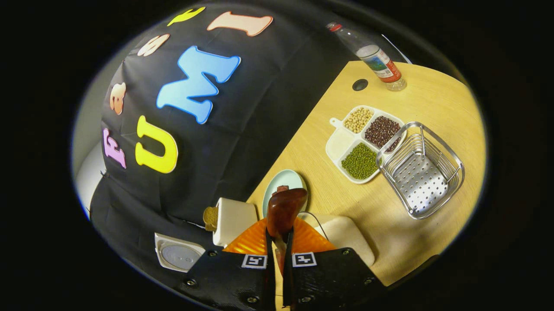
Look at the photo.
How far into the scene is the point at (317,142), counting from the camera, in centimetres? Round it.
40 centimetres

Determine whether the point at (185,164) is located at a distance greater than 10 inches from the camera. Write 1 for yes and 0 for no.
1

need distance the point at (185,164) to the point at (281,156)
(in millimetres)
492 millimetres

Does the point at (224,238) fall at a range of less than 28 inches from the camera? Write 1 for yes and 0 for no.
1

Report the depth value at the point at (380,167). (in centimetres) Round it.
19 centimetres

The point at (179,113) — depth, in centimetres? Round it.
47 centimetres

